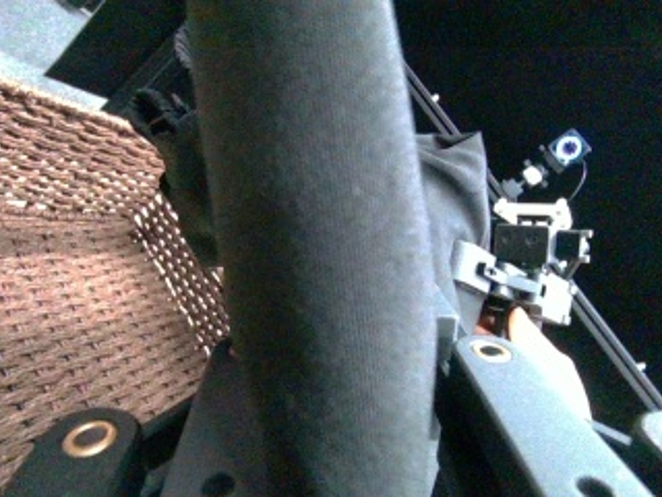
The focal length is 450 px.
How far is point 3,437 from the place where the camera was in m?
0.247

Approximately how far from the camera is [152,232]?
453mm

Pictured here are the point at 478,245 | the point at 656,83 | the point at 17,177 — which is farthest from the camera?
the point at 656,83

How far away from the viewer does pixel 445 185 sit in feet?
0.913

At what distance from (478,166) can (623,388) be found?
45.60 inches

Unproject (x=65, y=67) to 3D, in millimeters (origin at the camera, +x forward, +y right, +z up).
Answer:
(1322, -817, 557)

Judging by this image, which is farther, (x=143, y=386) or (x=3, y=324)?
(x=143, y=386)

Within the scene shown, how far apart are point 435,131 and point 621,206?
1.645ft

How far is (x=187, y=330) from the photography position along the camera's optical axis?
43.5cm

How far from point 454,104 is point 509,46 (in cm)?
19.6

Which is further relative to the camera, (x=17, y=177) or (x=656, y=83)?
(x=656, y=83)

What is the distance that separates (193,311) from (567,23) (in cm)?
119.9

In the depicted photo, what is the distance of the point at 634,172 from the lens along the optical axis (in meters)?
1.138

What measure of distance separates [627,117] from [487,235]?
1088 mm

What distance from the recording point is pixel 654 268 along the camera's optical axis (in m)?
1.138

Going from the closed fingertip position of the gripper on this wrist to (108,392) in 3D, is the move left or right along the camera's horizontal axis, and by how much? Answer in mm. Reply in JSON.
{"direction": "left", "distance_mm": 167}

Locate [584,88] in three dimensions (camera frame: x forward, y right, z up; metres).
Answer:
(1.163, 0.634, 0.403)

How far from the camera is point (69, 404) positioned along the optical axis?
29.2cm

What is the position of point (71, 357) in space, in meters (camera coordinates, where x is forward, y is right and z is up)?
(0.314, -0.189, -0.079)

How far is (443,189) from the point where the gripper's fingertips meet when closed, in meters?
0.182

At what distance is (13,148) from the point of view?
0.298 m

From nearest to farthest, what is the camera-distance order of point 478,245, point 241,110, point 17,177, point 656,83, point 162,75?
point 241,110 < point 478,245 < point 17,177 < point 656,83 < point 162,75

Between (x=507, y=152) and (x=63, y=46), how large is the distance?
178.6 centimetres

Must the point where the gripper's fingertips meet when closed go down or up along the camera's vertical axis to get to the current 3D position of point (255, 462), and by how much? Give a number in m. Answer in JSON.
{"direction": "down", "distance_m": 0.018}

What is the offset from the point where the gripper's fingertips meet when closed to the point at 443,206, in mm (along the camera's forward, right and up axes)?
(163, 66, 33)

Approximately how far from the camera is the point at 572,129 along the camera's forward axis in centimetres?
118.4

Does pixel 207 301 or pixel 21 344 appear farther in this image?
pixel 207 301
